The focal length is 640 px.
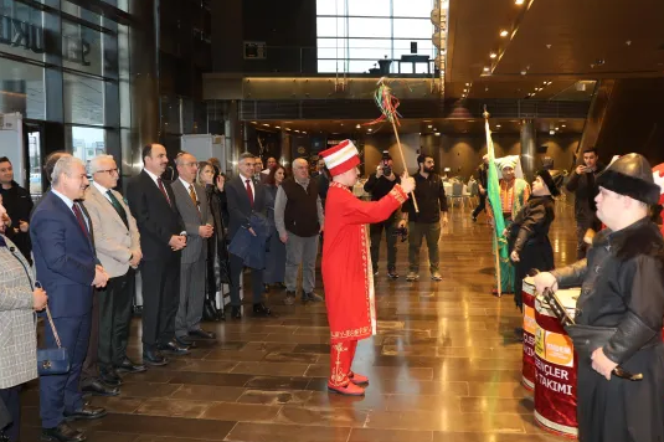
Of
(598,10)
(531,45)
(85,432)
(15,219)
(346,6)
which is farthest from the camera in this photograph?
(346,6)

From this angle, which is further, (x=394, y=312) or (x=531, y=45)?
(x=531, y=45)

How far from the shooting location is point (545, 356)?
12.8ft

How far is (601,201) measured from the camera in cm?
264

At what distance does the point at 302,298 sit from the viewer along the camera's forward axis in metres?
8.09

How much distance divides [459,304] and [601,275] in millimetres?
5030

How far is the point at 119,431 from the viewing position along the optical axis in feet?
13.4

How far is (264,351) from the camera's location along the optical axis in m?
5.82

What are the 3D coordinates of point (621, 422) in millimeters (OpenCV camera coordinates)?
(1174, 818, 2614)

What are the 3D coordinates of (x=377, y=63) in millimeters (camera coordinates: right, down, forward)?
(1668, -5703, 22953)

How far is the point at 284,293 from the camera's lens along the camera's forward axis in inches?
331

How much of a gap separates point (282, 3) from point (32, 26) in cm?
1398

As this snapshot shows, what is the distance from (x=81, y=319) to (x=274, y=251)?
4.16 m

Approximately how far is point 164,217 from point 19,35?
7.59m

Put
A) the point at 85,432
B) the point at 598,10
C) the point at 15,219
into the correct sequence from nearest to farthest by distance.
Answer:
the point at 85,432 < the point at 15,219 < the point at 598,10

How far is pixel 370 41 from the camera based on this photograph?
26487 mm

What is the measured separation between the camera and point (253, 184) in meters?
7.66

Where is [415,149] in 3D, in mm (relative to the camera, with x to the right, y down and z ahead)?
(4131, -3551, 31541)

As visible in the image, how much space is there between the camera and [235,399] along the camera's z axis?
4635 millimetres

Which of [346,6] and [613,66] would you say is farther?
[346,6]

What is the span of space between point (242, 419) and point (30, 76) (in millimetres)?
9515

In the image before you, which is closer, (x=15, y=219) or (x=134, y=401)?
(x=134, y=401)

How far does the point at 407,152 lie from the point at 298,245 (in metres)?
23.2
